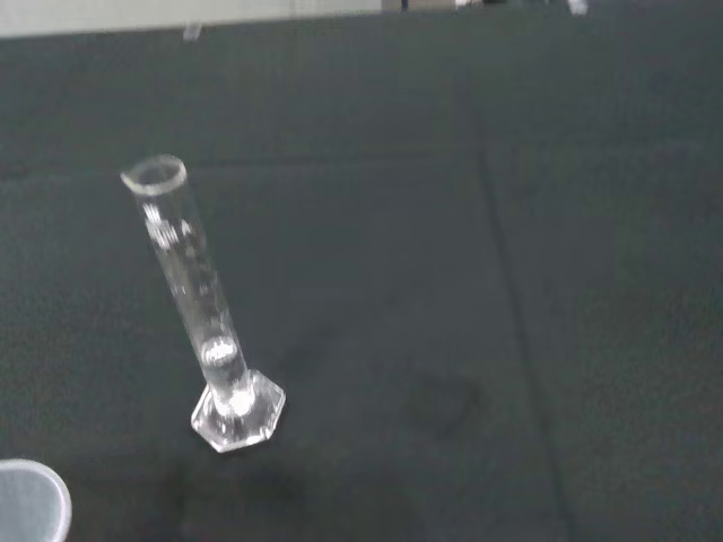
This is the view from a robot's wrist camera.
At what distance from the camera does the graduated cylinder at x=202, y=304 appear, in centimeters?
=> approximately 37.3 centimetres
At what distance from the camera does the spot at pixel x=97, y=203 appear, in centimeters?
=> approximately 64.6 centimetres
At what distance from the camera does the spot at pixel x=299, y=180 appear, in centimeters?
=> approximately 65.0 centimetres
